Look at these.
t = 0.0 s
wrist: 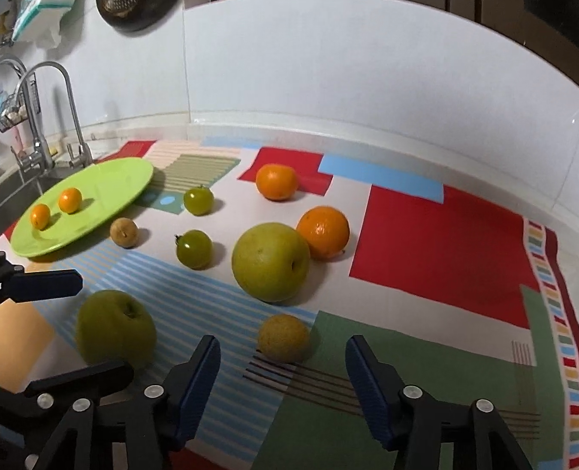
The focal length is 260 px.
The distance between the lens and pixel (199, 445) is 3.7 in.
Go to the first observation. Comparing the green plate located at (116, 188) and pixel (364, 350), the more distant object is the green plate located at (116, 188).
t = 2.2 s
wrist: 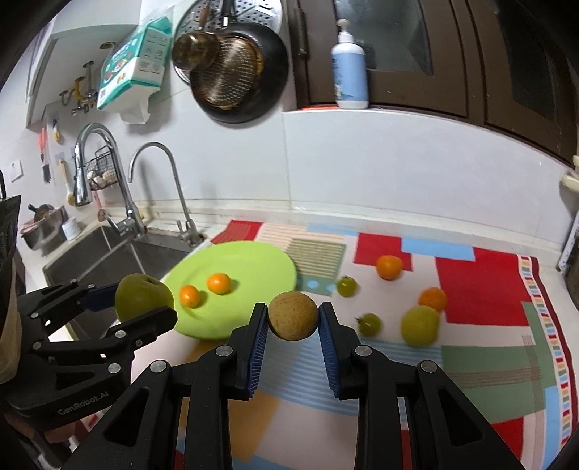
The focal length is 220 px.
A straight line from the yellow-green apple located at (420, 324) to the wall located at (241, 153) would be 17.7 in long.
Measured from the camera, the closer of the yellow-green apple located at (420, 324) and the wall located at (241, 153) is the yellow-green apple.
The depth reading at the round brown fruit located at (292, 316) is 4.1 in.
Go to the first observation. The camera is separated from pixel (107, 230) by 8.9 in.
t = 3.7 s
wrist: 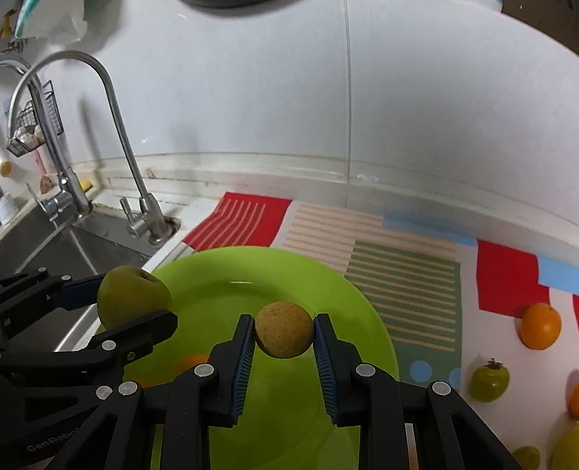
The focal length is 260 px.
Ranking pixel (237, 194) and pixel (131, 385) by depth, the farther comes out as pixel (237, 194).
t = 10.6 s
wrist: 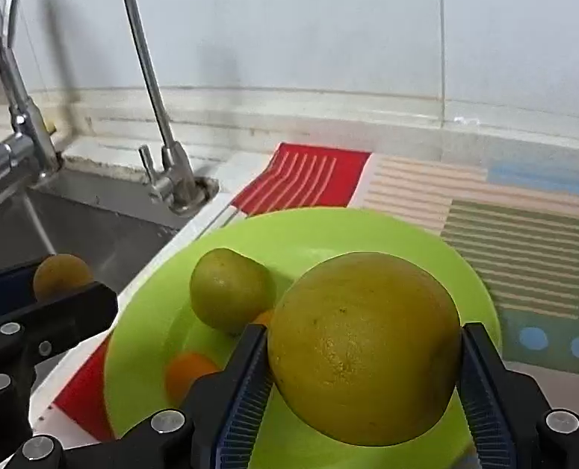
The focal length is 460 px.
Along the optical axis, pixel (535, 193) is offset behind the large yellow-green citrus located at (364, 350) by 8.3 in.
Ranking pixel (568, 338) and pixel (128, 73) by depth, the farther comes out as pixel (128, 73).
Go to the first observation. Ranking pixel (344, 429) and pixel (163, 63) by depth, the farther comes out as pixel (163, 63).
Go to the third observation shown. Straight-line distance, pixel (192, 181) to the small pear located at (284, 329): 11.8 in.
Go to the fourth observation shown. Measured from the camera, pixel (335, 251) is 12.0 in away.
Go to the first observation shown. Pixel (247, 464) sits 3.5 in from the camera.
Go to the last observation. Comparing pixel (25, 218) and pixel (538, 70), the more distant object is pixel (25, 218).
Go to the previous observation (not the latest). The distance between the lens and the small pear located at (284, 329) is 4.0 in.
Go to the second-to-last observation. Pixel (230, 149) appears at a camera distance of 12.1 in.
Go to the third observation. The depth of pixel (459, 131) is 7.5 in.
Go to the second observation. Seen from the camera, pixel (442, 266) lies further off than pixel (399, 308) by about 2.1 in.
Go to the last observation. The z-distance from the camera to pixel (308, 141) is 16.5 in.
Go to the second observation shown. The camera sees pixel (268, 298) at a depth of 11.8 in.
